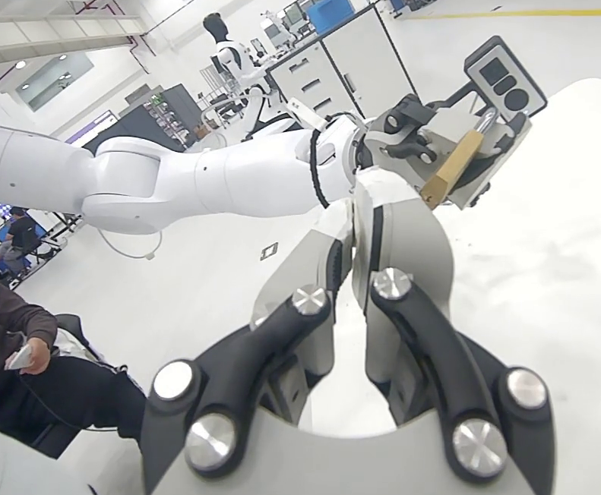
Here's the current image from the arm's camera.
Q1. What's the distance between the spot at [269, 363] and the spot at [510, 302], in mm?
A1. About 347 millimeters

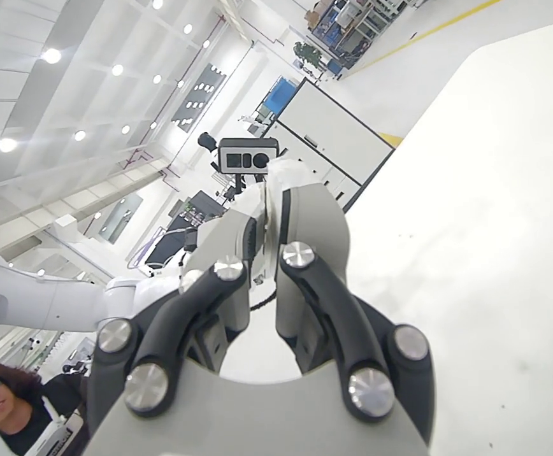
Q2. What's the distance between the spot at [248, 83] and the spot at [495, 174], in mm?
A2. About 6292 millimeters

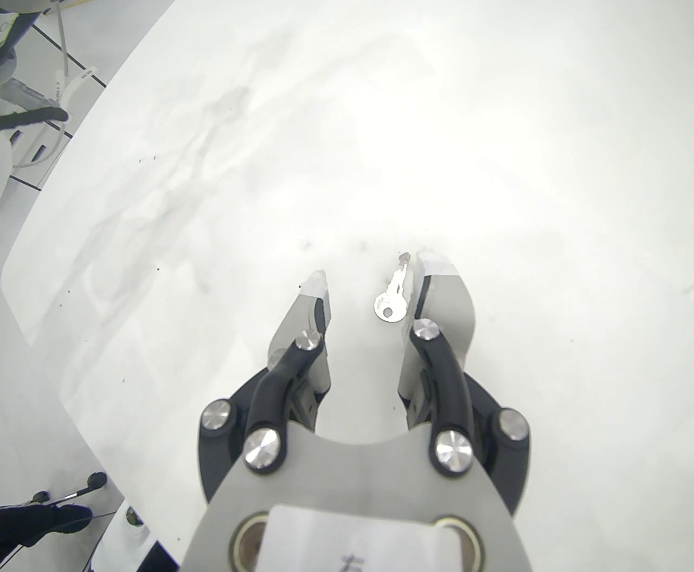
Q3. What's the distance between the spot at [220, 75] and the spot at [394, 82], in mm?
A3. About 204 millimeters

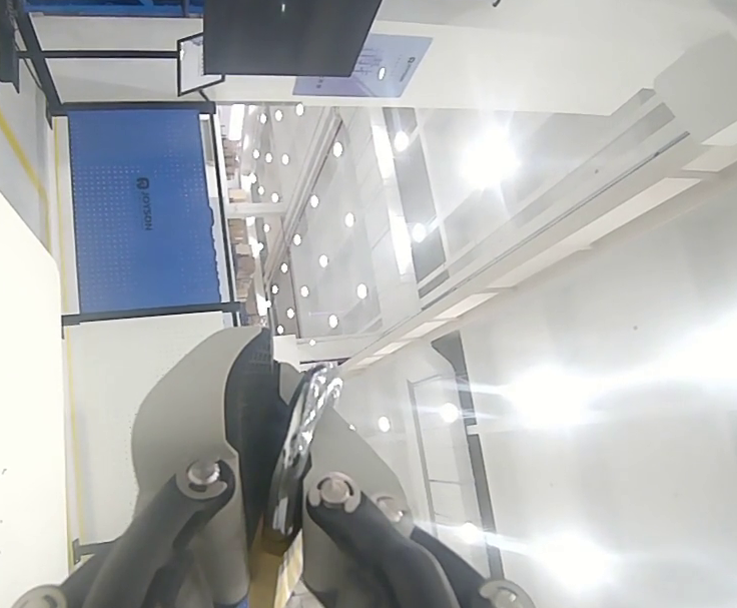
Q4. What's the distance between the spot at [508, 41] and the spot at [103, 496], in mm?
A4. About 3961 millimeters

